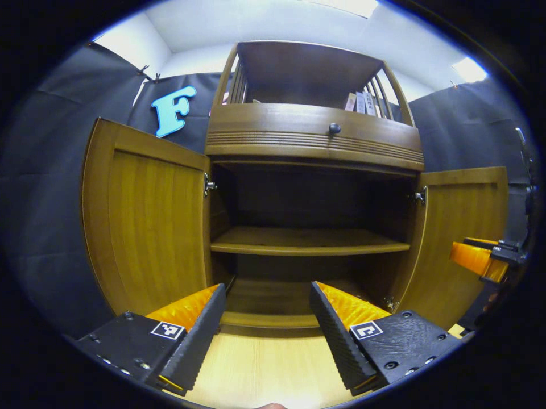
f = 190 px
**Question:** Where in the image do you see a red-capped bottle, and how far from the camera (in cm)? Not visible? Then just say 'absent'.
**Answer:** absent

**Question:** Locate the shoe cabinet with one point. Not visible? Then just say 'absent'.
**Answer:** (309, 147)

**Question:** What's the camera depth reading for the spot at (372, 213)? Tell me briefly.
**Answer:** Close to 61.4 cm.

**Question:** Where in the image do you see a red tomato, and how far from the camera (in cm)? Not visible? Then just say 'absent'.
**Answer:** absent

